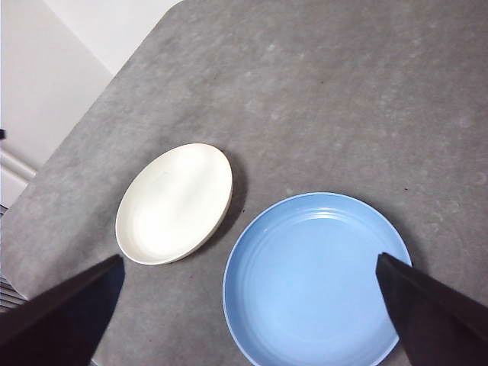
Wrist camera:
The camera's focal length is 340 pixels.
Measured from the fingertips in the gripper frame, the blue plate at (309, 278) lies six centimetres to the right, sixteen centimetres down and twenty-one centimetres forward.
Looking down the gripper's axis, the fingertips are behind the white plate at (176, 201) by thirty-eight centimetres.
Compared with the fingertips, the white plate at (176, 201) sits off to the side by eleven centimetres to the left.
